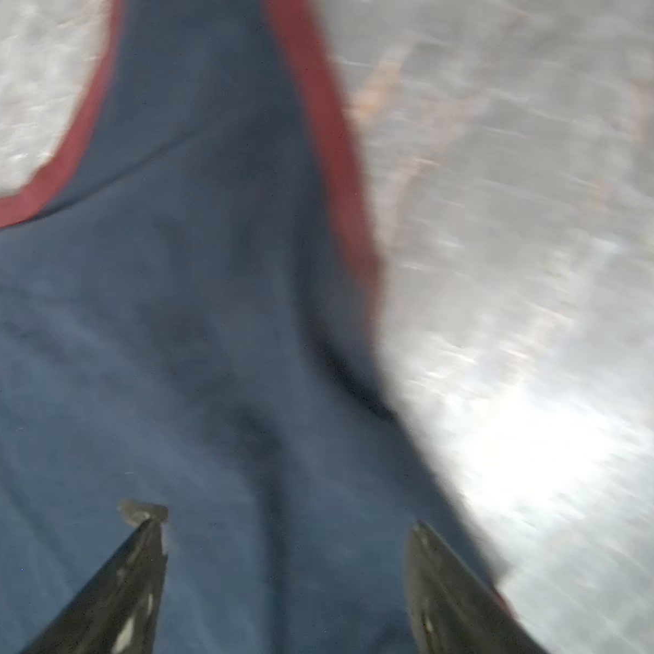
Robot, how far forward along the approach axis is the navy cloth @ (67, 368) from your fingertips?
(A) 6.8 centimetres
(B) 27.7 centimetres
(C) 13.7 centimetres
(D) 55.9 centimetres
(C) 13.7 centimetres
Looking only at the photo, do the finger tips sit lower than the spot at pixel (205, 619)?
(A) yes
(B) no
(B) no
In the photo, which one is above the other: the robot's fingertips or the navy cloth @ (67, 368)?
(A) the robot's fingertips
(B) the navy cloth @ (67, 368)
(B) the navy cloth @ (67, 368)
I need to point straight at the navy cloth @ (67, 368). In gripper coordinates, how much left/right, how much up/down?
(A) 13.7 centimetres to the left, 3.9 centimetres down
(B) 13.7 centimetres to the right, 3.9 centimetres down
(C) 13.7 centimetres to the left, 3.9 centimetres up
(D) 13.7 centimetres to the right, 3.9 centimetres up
(A) 13.7 centimetres to the left, 3.9 centimetres down
